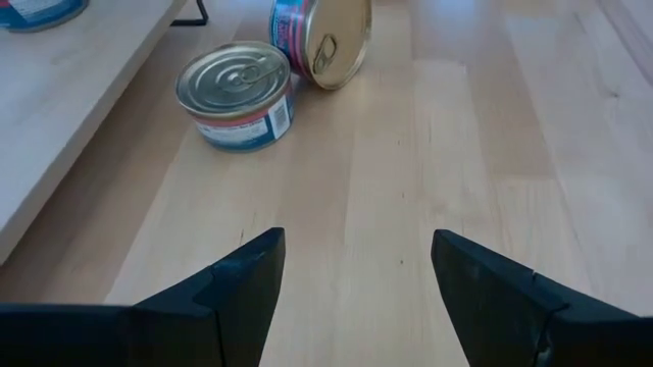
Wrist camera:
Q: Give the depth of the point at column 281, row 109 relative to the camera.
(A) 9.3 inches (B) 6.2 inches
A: A
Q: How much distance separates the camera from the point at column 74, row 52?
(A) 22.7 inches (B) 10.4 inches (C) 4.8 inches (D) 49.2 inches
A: B
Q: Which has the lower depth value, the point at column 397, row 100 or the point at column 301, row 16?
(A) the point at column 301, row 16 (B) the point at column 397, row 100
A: A
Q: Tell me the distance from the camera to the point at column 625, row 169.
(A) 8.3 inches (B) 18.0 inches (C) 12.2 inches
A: A
